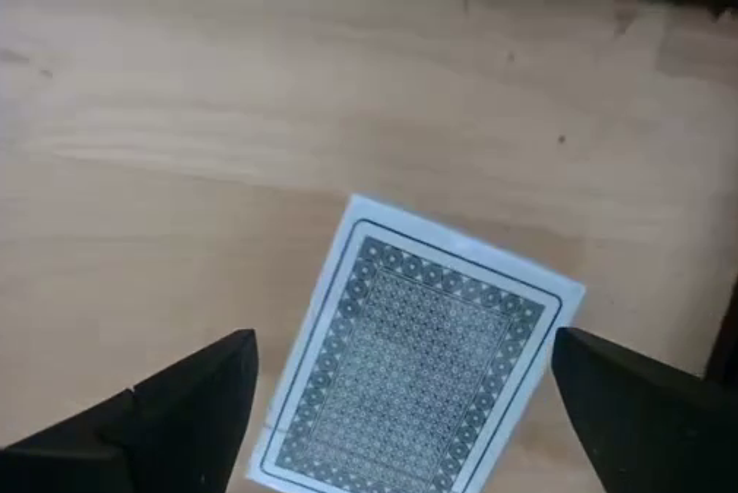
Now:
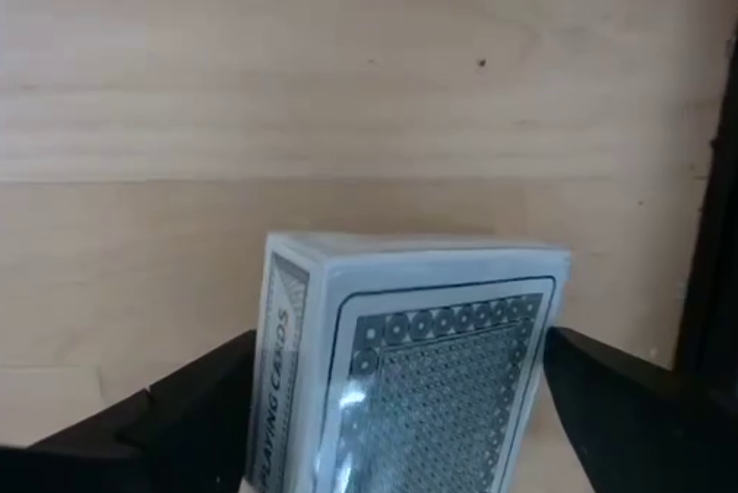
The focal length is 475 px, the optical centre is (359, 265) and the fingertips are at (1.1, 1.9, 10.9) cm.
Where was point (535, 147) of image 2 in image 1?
[593, 210]
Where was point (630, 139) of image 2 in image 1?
[676, 218]
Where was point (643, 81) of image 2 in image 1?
[696, 173]
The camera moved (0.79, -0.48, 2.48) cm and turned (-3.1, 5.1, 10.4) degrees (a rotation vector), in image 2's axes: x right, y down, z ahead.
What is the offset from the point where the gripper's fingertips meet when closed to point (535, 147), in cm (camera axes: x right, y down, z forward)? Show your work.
Match in image 1: (593, 210)
Lens distortion: small
With the camera's turn undone = (593, 210) rotated by (3.1, -5.1, -10.4) degrees = (529, 150)
Parallax in x = 529 - 535 = -6 px, too small to triangulate
Depth by eye ≈ 10.9 cm
Right of the camera = (x - centre x) · depth / focal length = (535 - 359) · 10.9 / 475 = 4.0 cm
Down from the camera = (y - centre y) · depth / focal length = (147 - 265) · 10.9 / 475 = -2.7 cm
From the fingertips = (right, down, depth) - fingertips = (4.0, -2.7, 10.9) - (1.1, 1.9, 10.9) = (2.9, -4.6, 0.0) cm
Between the fingers? no
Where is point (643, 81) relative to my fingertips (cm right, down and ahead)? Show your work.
Match in image 1: (696, 173)
Lens distortion: small
With the camera's turn undone = (696, 173) rotated by (3.1, -5.1, -10.4) degrees = (618, 98)
Parallax in x = 618 - 643 = -25 px
Pixels from centre = 618 - 359 = 259 px
Depth = (focal length · move right - pixels from centre · move ahead) / parallax = (475 · 0.79 - 259 · 2.48) / (-25) = (375.25 - 642.32) / (-25) = -267.07 / (-25) = 10.7 cm
Right of the camera = (x - centre x) · depth / focal length = (643 - 359) · 10.7 / 475 = 6.4 cm
Down from the camera = (y - centre y) · depth / focal length = (81 - 265) · 10.7 / 475 = -4.1 cm
From the fingertips = (right, down, depth) - fingertips = (6.4, -4.1, 10.7) - (1.1, 1.9, 10.9) = (5.3, -6.0, -0.2) cm
Between the fingers? no
